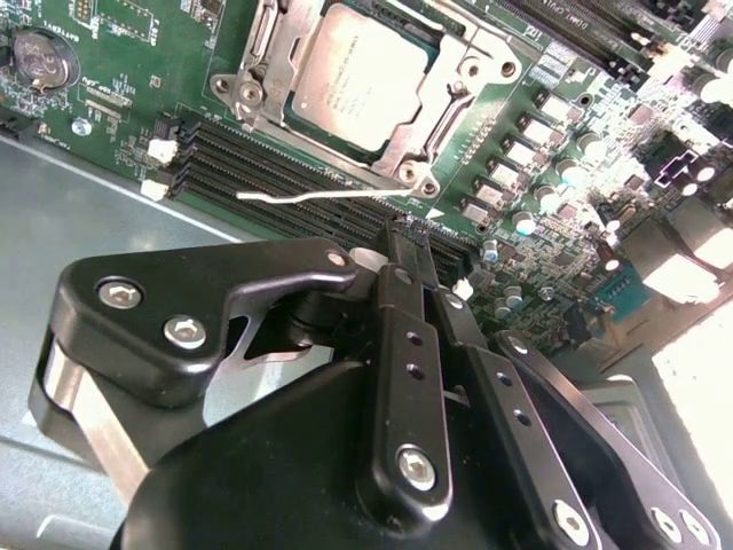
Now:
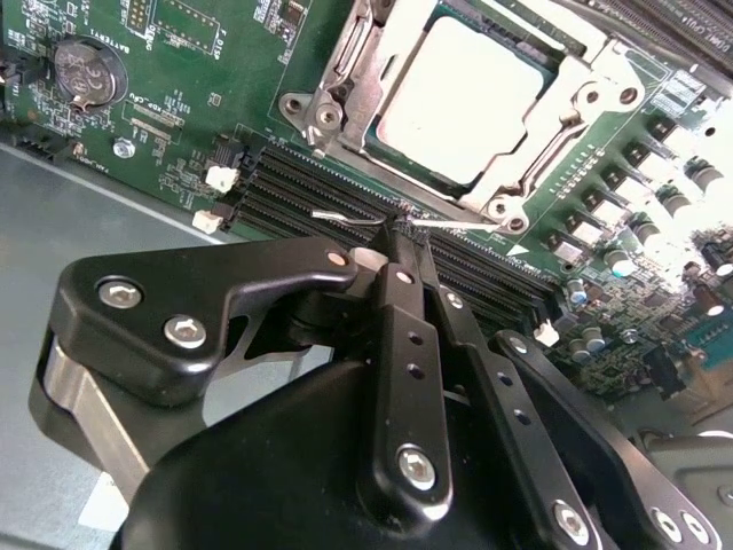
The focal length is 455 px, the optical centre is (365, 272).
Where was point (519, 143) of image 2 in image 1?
[416, 114]
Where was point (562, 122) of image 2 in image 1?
[452, 93]
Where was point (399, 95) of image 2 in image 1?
[307, 73]
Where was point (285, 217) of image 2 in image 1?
[225, 186]
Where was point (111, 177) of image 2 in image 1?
[72, 153]
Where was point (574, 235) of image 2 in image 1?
[479, 197]
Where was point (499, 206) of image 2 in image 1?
[409, 172]
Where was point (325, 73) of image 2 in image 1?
[244, 56]
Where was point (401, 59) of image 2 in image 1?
[304, 41]
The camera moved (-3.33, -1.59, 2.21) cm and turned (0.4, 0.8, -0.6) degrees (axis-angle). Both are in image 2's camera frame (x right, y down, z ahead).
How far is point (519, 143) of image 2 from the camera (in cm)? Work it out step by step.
Same point in image 1: (416, 114)
Lens distortion: small
Without the rotation = (416, 114) rotated by (-0.4, -0.8, 0.6) degrees = (411, 118)
Disparity in x = 411 − 519 = -108 px
Pixels from centre = 411 − 365 = 46 px
Depth = (focal length × move right − pixels from centre × move ahead) / disparity = (455 × (-3.33) − 46 × 2.21) / (-108) = (-1515.15 − 101.66) / (-108) = -1616.81 / (-108) = 15.0 cm
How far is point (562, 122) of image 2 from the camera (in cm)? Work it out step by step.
Same point in image 1: (452, 93)
Lens distortion: small
Without the rotation = (452, 93) rotated by (-0.4, -0.8, 0.6) degrees = (447, 98)
Disparity in x = 447 − 562 = -115 px
Pixels from centre = 447 − 365 = 82 px
Depth = (focal length × move right − pixels from centre × move ahead) / disparity = (455 × (-3.33) − 82 × 2.21) / (-115) = (-1515.15 − 181.22) / (-115) = -1696.37 / (-115) = 14.8 cm
